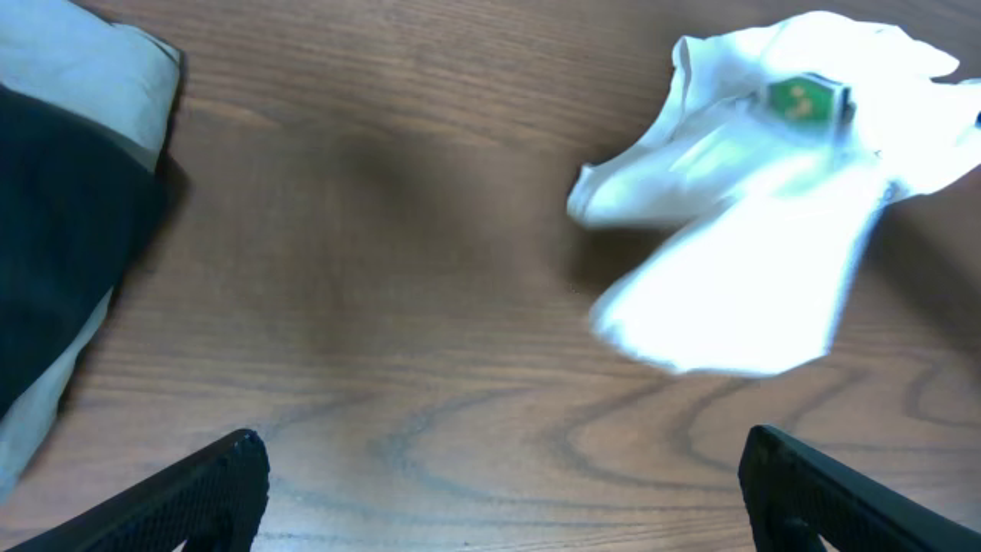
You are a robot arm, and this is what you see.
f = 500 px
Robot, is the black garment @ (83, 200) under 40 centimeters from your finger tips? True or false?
true
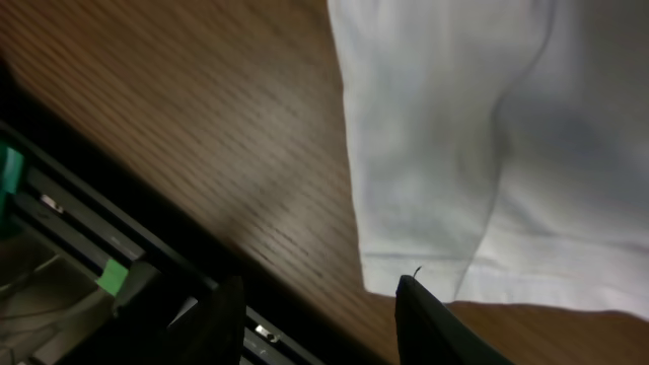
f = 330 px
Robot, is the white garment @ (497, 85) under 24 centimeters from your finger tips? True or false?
true
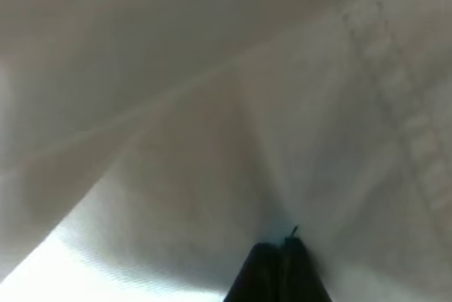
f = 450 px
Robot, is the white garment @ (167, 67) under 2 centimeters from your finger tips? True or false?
false
